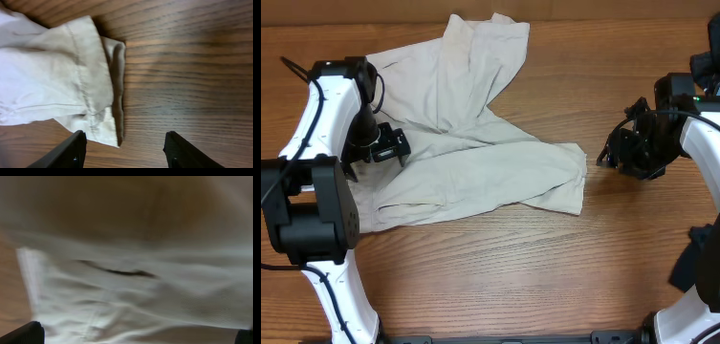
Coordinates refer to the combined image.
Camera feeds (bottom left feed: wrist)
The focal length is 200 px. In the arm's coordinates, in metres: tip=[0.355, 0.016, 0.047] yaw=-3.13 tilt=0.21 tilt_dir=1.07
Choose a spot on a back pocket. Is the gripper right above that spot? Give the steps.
Back pocket: at (122, 271)
Spot straight below the gripper: (148, 267)
Gap right in the picture: about -0.018 m
Gap up in the picture: about -0.006 m
Picture right, in the arm's axes = (cos(yaw), sin(yaw)) = (cos(-3.13), sin(-3.13)) = (-1.000, -0.012)
Picture up, in the arm's axes = (-sin(yaw), cos(yaw)) = (0.012, -1.000)
Move = gap right * picture right + gap up * picture up = -0.018 * (-1.000, -0.012) + (-0.006) * (0.012, -1.000) = (0.018, 0.006) m
Goal = tip + move = (0.355, 0.016) + (0.018, 0.006) = (0.373, 0.022) m
Distance to move = sqrt(0.018^2 + 0.006^2) = 0.019 m
Lined up (within 0.02 m)? 0.019 < 0.02, so yes
